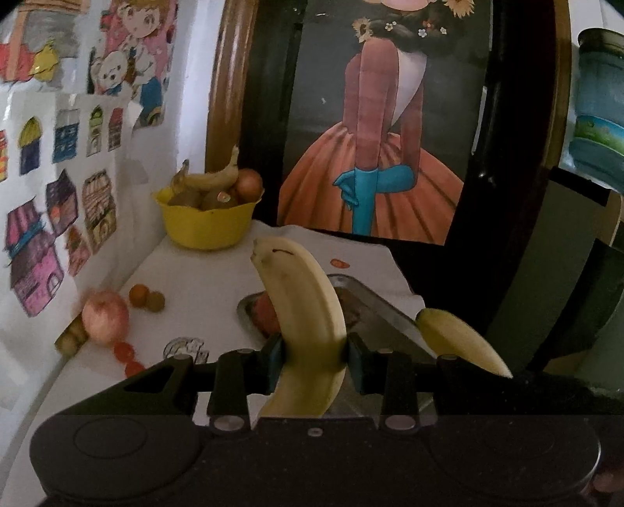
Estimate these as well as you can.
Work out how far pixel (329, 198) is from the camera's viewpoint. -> 89 centimeters
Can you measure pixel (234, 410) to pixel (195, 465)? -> 2 centimeters
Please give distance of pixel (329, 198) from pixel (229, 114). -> 43 centimeters
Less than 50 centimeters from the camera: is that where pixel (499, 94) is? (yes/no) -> no
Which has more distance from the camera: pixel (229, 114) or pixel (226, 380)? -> pixel (229, 114)
